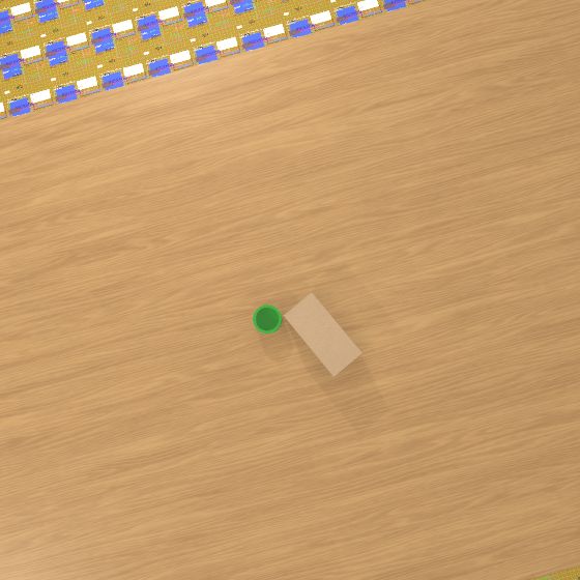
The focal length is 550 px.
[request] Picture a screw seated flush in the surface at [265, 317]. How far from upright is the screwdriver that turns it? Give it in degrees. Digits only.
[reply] 1
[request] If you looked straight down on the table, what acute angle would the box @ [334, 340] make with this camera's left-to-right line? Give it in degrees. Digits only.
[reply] 51
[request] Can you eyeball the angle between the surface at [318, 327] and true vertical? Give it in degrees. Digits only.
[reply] 90
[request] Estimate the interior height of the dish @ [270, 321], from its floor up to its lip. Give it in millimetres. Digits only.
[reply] 17
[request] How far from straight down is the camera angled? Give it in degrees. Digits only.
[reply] 7
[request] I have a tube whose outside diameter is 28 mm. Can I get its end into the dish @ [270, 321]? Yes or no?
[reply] Yes
